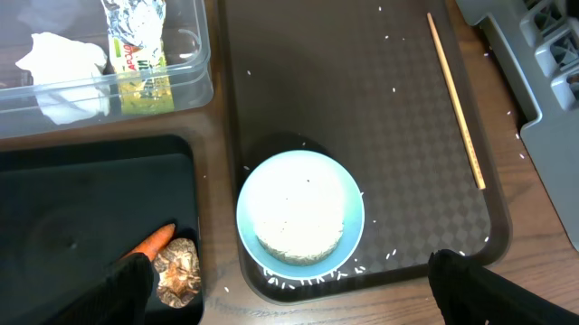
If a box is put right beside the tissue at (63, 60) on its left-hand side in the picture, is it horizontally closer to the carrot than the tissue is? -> no
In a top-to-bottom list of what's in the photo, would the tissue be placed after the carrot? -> no
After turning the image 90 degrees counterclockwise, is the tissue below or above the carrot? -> below
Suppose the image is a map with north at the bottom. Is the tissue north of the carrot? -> no
